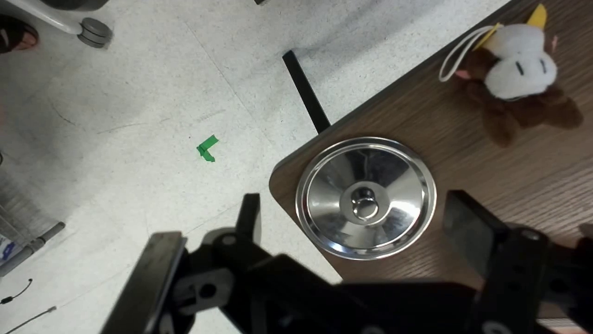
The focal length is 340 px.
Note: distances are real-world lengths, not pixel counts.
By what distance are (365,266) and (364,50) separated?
726 millimetres

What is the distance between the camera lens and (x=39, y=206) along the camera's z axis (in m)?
1.180

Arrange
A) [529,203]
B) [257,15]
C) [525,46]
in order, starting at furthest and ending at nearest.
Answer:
1. [257,15]
2. [529,203]
3. [525,46]

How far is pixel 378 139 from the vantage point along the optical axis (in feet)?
0.744

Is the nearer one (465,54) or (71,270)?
(465,54)

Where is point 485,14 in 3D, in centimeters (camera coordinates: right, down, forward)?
(44.8, -36.4, 80.7)

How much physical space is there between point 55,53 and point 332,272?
109.9 cm

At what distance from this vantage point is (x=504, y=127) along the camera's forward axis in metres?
0.189

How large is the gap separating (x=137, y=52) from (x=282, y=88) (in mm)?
412

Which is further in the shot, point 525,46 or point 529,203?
point 529,203

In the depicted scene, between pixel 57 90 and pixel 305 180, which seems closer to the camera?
pixel 305 180

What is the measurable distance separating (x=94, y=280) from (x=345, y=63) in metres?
1.211

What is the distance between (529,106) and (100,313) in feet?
5.284

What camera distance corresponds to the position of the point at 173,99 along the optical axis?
0.987m

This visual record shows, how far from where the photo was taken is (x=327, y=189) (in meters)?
0.249

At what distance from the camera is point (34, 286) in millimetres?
1338

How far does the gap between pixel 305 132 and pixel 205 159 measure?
0.323 metres

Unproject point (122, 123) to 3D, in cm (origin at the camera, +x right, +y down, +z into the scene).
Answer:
(-52.8, -13.5, 103.1)

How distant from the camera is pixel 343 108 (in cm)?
94.6

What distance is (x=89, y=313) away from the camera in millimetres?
1366

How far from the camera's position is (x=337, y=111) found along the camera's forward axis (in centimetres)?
95.1

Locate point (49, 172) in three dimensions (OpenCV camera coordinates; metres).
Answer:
(-0.816, 0.015, 1.122)

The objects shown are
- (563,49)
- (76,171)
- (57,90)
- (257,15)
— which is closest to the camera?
(563,49)
